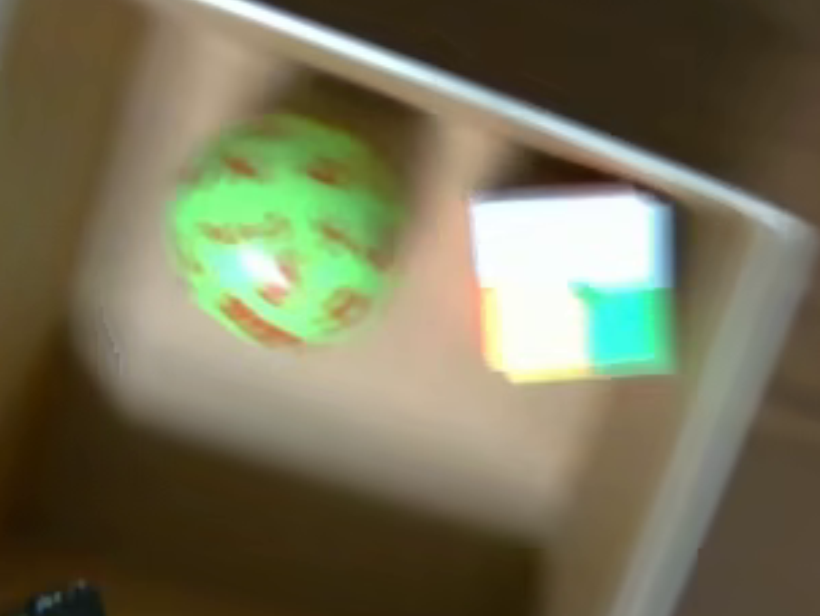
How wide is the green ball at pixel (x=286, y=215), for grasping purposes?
5.8 cm

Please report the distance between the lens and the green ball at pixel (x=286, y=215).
22.8 cm

